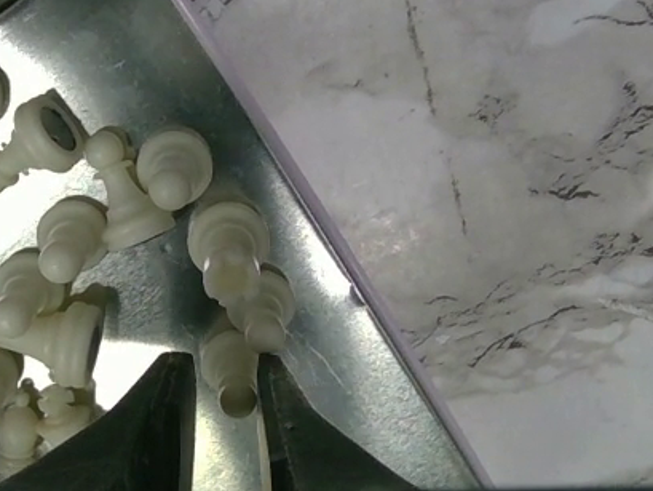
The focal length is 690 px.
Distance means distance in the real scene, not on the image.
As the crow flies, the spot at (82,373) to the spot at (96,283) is 1 in.
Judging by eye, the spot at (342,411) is 7 in from the camera.
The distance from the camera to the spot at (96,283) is 6 in.
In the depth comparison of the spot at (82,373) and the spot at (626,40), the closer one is the spot at (82,373).
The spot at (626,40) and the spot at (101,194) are 5 in apart.
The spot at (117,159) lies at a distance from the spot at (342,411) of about 3 in.
